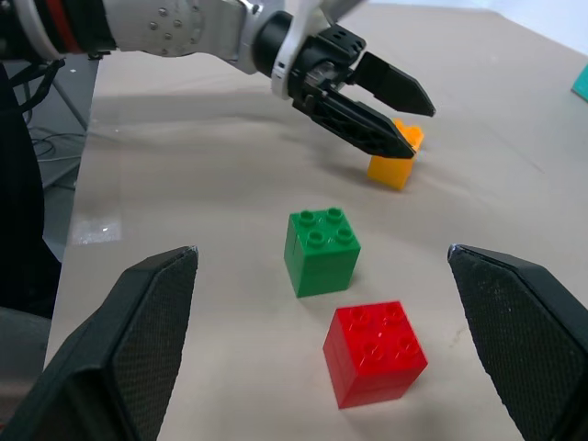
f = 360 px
Query: what's the gap in depth from the surface at (272,342) to the surface at (43,58)
(Unit: cm) A rough figure will do. Format: JSON
Result: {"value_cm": 7}
Query: Let me know the depth of the yellow cube @ (395,168). (Unit: cm) A rough figure will do. Format: JSON
Result: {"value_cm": 27}
Query: Is the surface at (548,365) nearer the camera than the green cube @ (322,249) is? Format: JSON
Result: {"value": true}
Query: Give me the range from the camera to the surface at (494,292). (Unit: cm) A rough figure will do. Format: JSON
Result: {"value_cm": 8}
